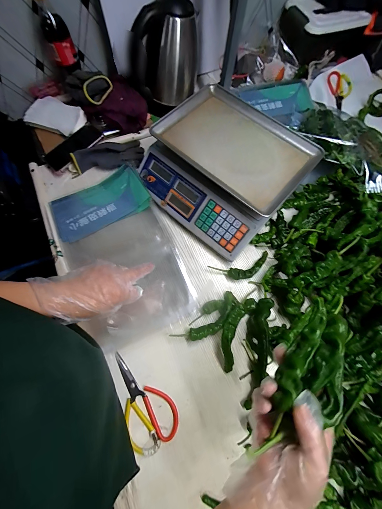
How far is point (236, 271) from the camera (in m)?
0.469
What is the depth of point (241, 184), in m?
0.450
